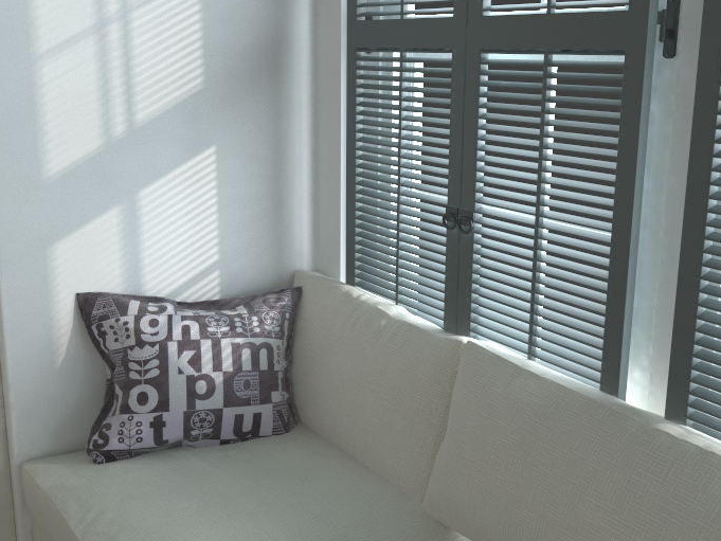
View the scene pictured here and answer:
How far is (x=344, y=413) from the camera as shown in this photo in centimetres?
205

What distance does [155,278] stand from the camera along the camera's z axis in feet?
7.20

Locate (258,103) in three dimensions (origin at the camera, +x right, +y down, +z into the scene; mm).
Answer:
(-244, -400, 2247)

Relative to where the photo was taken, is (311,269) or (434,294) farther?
(311,269)

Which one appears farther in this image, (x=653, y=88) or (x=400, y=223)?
(x=400, y=223)

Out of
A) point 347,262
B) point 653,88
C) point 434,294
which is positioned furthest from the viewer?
point 347,262

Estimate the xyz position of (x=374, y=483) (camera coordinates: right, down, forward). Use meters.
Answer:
(0.03, 0.44, 1.92)

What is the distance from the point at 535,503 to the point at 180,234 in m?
1.07

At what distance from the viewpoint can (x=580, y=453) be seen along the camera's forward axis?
1506 mm

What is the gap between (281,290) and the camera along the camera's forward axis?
2288mm

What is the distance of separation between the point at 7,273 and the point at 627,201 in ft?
4.24

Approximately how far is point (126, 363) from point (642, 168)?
118cm

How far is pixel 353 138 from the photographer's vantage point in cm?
217

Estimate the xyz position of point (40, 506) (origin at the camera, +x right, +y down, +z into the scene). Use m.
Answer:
(-0.68, 0.50, 1.98)

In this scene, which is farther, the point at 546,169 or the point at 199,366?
the point at 199,366

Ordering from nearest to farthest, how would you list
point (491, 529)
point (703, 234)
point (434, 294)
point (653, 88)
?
1. point (703, 234)
2. point (653, 88)
3. point (491, 529)
4. point (434, 294)

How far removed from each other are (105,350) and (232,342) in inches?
11.3

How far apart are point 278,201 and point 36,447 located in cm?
82

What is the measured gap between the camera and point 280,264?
237 cm

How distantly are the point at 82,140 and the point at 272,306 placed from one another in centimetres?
58

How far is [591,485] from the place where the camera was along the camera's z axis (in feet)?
4.82

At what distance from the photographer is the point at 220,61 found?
7.13 ft

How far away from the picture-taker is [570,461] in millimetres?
1515
